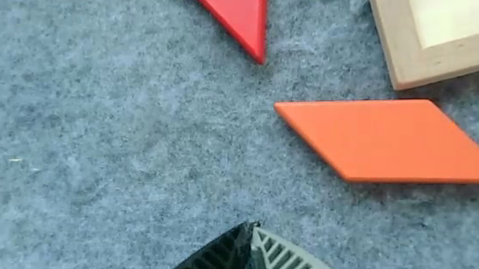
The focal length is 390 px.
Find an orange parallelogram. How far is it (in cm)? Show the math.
Pixel: (390, 141)
Edges: (393, 181), (394, 100)
Apparent span = sqrt((394 - 393)**2 + (181 - 100)**2) = 81 px
Actual span ~ 2.5 cm
Depth = focal length * actual span / apparent span = 390 * 2.5 / 81 = 12.0 cm
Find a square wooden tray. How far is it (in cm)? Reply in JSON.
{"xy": [450, 22], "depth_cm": 12.6}
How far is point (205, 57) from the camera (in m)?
0.14
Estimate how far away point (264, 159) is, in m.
0.14
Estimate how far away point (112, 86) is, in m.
0.15
